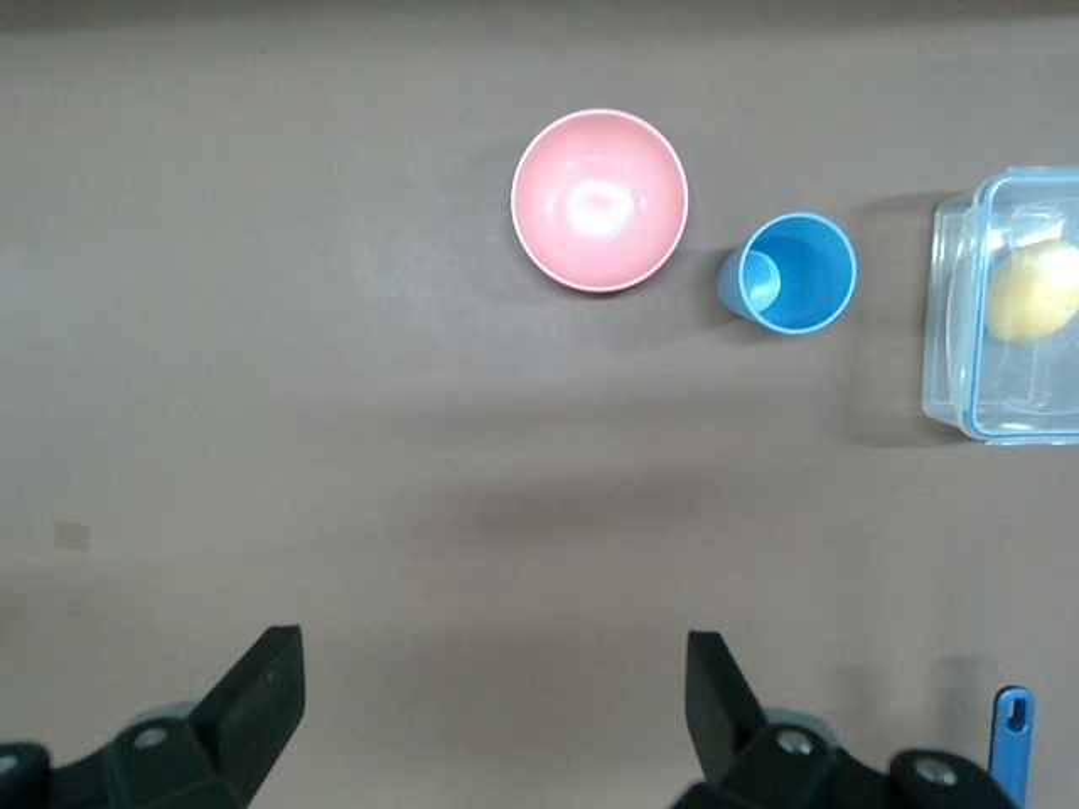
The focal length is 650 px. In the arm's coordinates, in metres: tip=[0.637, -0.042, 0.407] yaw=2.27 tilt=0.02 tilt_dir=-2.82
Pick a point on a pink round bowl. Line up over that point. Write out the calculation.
Pink round bowl: pixel (601, 199)
Going straight down, the gripper lands at: (523, 430)
Error right in the image ~ 0.066 m
Error up in the image ~ 0.192 m
Image right, in the arm's axes = (cos(yaw), sin(yaw)) = (cos(2.27), sin(2.27)) = (-0.644, 0.765)
Image up, in the arm's axes = (-sin(yaw), cos(yaw)) = (-0.765, -0.644)
Move = error right * image right + error up * image up = 0.066 * (-0.644, 0.765) + 0.192 * (-0.765, -0.644) = (-0.189, -0.073) m
Goal = tip + move = (0.637, -0.042) + (-0.189, -0.073) = (0.448, -0.115) m
Distance to move = sqrt((-0.189)**2 + (-0.073)**2) = 0.203 m
Already lined up (within 0.02 m)? 0.203 >= 0.02, so no
